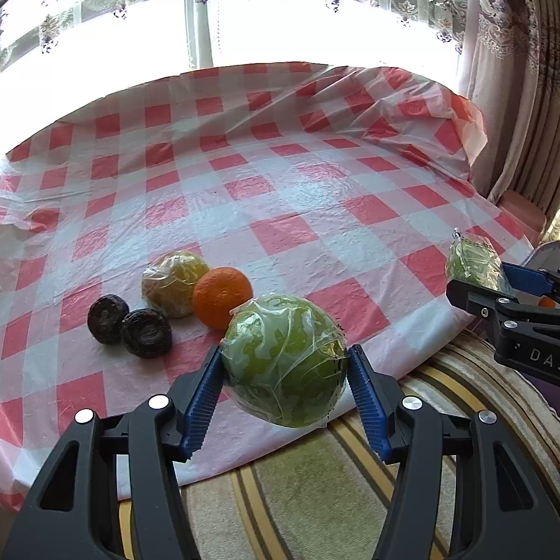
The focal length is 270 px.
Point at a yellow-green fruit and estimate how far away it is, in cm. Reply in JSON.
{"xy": [284, 350], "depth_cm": 9.6}
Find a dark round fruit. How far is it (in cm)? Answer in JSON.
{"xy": [106, 313], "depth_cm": 17.7}
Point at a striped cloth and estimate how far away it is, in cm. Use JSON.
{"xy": [315, 498], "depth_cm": 11.2}
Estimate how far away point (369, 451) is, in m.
0.132
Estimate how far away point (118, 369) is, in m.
0.171
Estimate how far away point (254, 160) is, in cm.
40.5
